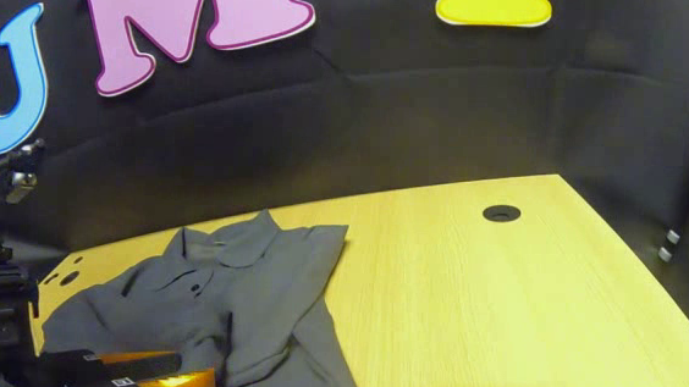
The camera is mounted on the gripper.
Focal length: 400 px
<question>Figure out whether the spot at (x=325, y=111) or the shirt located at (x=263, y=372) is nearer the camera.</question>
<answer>I'd say the shirt located at (x=263, y=372).</answer>
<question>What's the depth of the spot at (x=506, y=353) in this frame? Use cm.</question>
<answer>Around 26.7 cm.</answer>
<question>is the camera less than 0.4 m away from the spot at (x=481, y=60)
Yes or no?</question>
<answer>no</answer>
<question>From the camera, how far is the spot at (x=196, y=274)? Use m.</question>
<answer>Around 0.539 m.</answer>
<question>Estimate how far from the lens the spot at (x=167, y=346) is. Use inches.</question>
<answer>The depth is 14.4 in.</answer>
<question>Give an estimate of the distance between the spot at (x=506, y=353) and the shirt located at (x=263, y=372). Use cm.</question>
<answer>21.2 cm</answer>
